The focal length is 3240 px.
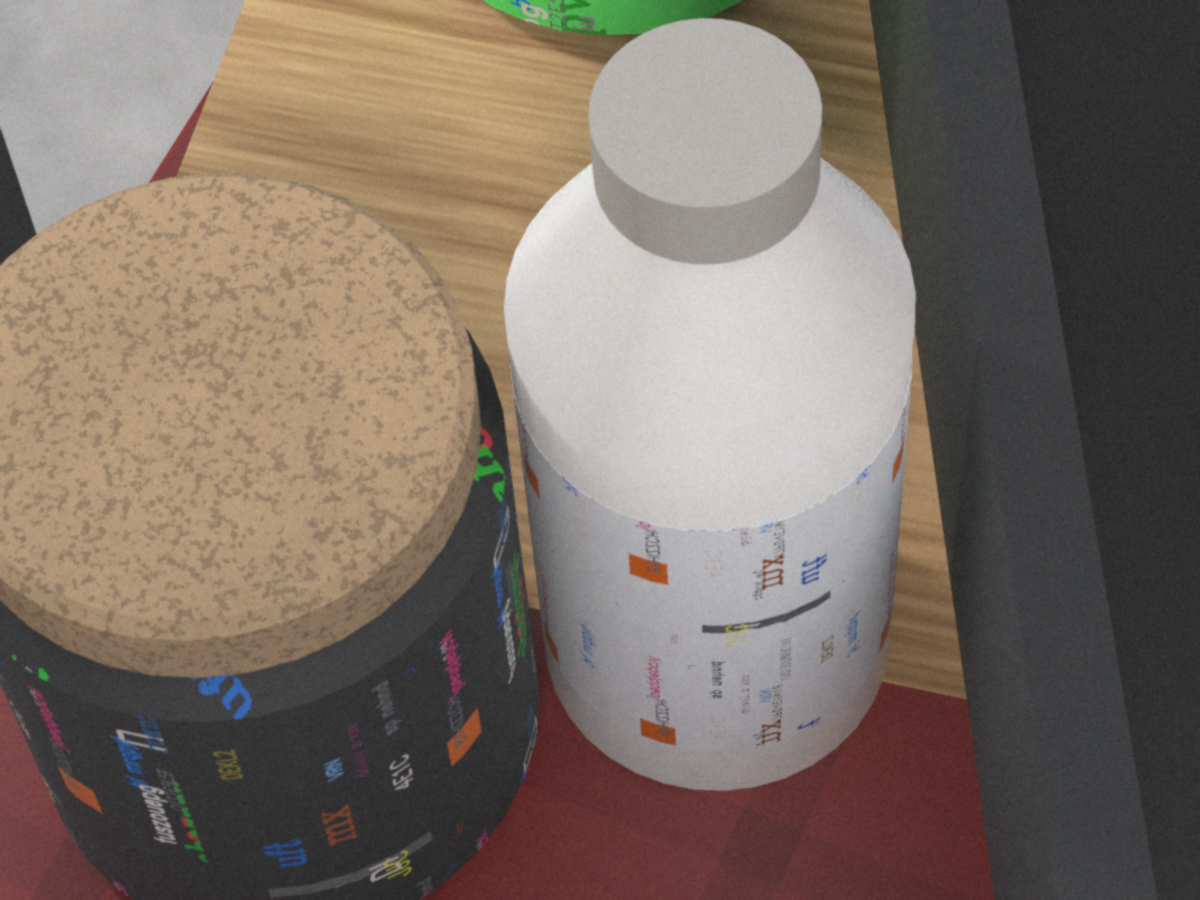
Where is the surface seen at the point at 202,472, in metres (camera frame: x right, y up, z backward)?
(-0.054, -0.003, -0.439)

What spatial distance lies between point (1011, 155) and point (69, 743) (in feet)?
0.55

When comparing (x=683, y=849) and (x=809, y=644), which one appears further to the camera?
(x=683, y=849)

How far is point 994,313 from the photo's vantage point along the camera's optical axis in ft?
1.59

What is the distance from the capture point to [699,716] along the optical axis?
504 millimetres

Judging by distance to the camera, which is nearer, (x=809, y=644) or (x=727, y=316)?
(x=727, y=316)

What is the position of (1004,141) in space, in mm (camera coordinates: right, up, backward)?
(62, 47, -499)

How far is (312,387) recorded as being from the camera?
445 millimetres

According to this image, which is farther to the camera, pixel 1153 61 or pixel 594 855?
pixel 1153 61

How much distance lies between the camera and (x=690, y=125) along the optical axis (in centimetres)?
41.5

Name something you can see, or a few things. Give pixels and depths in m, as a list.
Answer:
- jar (257,547): 0.433 m

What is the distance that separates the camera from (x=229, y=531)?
1.425ft

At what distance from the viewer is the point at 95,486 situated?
439mm

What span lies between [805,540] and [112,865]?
0.412 feet

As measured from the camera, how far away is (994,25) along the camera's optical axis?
510 millimetres

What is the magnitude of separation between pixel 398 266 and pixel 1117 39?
0.20 m

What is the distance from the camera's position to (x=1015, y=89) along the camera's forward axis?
504 mm

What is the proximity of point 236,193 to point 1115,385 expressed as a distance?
17.3cm
